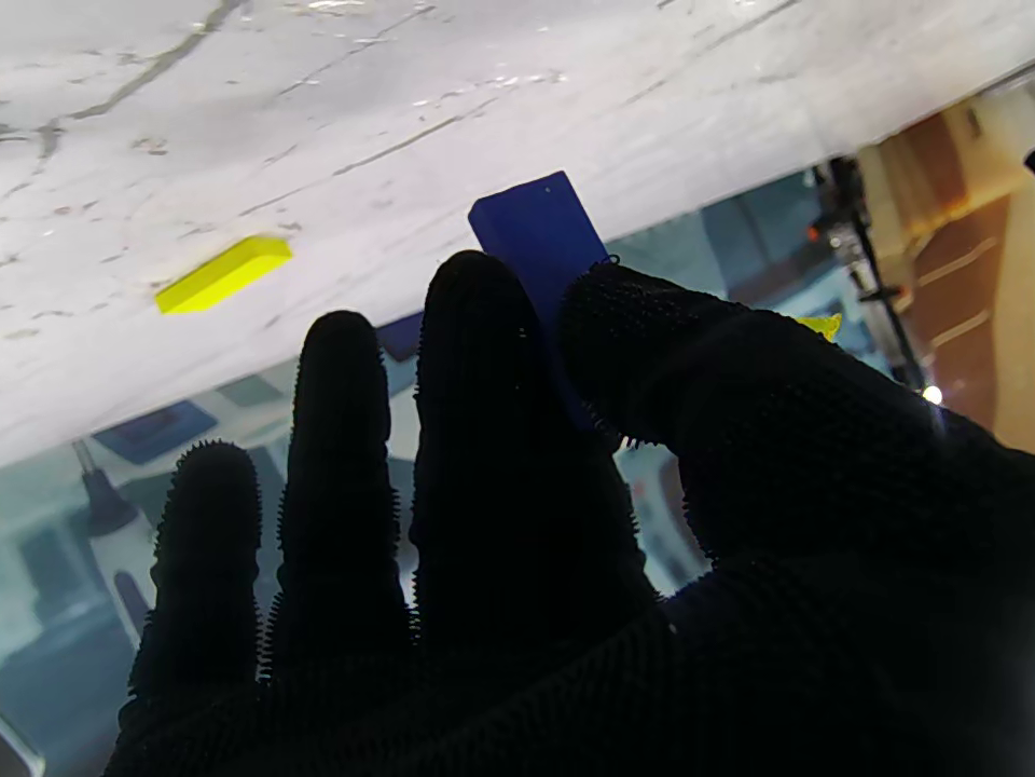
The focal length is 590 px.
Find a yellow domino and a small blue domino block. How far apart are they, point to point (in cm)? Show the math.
Yellow domino: pixel (258, 255), depth ≈ 18.2 cm
Small blue domino block: pixel (521, 241), depth ≈ 11.0 cm
Difference across the image ≈ 7.9 cm
Depth difference = 18.2 - 11.0 = 7.2 cm
Distance = √(difference across the image² + depth difference²) = √(7.9² + 7.2²) = 10.7 cm
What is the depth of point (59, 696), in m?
0.467
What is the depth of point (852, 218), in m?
1.087
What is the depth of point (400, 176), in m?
0.183
